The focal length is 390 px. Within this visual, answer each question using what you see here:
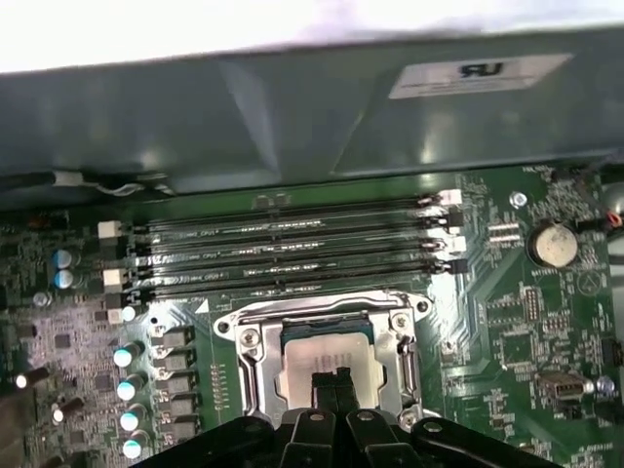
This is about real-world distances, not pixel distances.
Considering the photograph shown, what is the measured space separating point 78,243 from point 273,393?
11.4 cm

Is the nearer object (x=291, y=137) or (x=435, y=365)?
(x=291, y=137)

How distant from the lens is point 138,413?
174mm

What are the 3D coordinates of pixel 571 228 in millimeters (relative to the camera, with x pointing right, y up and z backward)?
(124, 4, -182)

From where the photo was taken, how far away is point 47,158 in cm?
11.3

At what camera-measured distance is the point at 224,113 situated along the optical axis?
0.086m

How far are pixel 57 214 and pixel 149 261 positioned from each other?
49 millimetres

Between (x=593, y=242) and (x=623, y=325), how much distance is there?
4.4 cm

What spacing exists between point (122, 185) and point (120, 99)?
8.8 cm

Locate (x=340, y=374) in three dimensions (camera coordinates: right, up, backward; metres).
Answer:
(0.013, -0.057, -0.160)

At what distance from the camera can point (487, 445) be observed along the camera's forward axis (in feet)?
0.315

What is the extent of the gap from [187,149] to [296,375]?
111 mm

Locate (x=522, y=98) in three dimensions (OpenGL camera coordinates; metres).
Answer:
(0.050, 0.033, -0.090)

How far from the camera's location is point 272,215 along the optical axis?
0.591 feet

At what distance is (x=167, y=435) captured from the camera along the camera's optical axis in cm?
17.8

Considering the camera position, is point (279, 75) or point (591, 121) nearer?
point (279, 75)

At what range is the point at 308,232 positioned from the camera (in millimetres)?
180

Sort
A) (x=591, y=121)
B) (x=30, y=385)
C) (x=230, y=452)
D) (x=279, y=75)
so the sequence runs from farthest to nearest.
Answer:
1. (x=30, y=385)
2. (x=591, y=121)
3. (x=230, y=452)
4. (x=279, y=75)

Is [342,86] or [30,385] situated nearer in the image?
[342,86]

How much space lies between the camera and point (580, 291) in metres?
0.188

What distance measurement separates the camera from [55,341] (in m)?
0.177

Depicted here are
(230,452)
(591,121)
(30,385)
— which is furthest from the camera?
(30,385)
